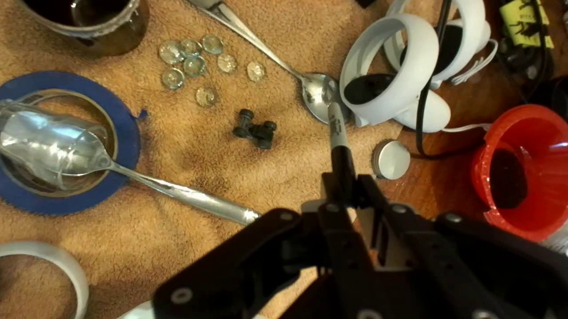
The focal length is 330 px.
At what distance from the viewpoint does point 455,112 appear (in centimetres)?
37.1

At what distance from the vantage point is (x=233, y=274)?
91 mm

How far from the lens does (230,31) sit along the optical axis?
295mm

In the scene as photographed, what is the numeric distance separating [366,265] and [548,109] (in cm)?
37.9

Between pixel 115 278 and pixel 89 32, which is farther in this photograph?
pixel 115 278

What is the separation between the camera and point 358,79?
320mm

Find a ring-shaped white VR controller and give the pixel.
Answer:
[419,49]

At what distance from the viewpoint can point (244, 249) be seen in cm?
10.1

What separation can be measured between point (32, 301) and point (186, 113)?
198 mm

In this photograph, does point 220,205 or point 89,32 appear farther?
point 220,205

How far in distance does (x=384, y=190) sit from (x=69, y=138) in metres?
0.293

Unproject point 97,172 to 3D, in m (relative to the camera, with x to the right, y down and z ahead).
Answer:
(-0.147, 0.009, 0.254)

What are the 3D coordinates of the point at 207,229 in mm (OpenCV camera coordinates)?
(-73, 63, 299)

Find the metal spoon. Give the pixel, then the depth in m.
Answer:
[316,95], 0.317 m

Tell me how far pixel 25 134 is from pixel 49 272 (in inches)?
4.97

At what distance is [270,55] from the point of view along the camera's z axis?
30.5cm

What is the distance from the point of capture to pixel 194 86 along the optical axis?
0.954 ft

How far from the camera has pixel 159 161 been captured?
28.4 centimetres

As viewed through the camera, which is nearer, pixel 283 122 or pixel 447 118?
pixel 283 122
